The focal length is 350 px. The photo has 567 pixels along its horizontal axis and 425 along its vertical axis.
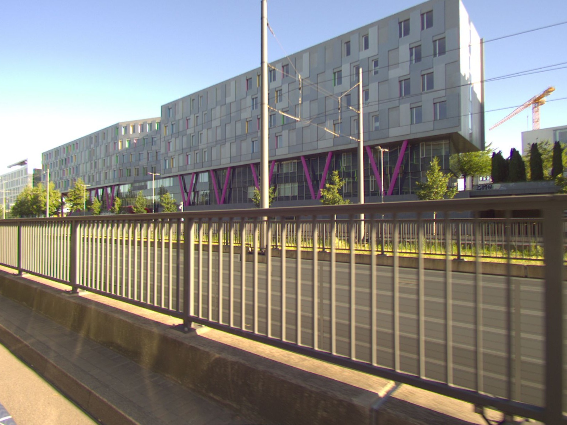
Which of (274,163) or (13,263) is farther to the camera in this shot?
(274,163)

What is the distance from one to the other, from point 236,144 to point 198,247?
51.2 metres

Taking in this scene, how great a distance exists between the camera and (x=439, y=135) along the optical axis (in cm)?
4416

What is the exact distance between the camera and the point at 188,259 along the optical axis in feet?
50.1

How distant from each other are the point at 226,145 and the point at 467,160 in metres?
41.7

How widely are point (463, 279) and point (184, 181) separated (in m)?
71.7

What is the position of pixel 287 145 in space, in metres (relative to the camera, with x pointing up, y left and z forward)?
(10.44, -0.51, 57.05)

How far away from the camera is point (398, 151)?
48.4 m

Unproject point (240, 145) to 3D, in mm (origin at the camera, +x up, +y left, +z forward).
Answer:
(11743, 7777, 63535)

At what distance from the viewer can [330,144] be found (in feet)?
172

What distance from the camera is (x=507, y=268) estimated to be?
8.37 metres

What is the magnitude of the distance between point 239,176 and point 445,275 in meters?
58.1

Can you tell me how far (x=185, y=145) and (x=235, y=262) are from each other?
6466 cm

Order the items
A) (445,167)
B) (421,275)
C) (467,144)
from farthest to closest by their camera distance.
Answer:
1. (467,144)
2. (445,167)
3. (421,275)

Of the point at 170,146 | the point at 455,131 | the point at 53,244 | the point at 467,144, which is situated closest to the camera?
the point at 53,244

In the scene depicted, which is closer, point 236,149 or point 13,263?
point 13,263

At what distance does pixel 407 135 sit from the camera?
45734mm

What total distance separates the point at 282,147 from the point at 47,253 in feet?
176

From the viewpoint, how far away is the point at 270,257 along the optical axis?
12.5 m

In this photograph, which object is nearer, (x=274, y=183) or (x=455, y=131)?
(x=455, y=131)

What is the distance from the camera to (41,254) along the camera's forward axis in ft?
17.3

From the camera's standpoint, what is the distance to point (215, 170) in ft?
222

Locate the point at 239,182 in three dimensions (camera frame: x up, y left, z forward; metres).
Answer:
(5.38, 8.19, 65.23)
